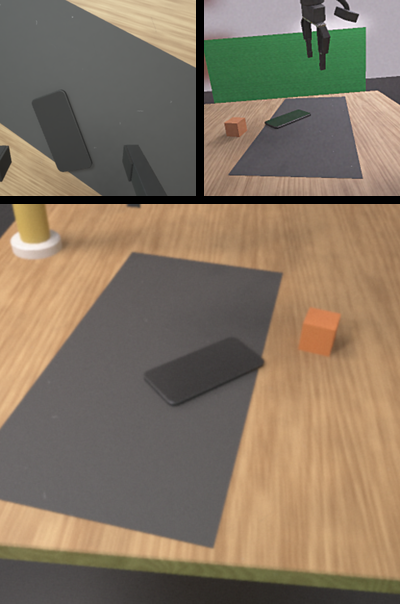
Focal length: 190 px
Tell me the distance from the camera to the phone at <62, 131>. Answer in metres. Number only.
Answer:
0.351
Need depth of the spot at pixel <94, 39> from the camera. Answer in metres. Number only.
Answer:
0.309
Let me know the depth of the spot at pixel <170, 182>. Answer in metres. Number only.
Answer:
0.333
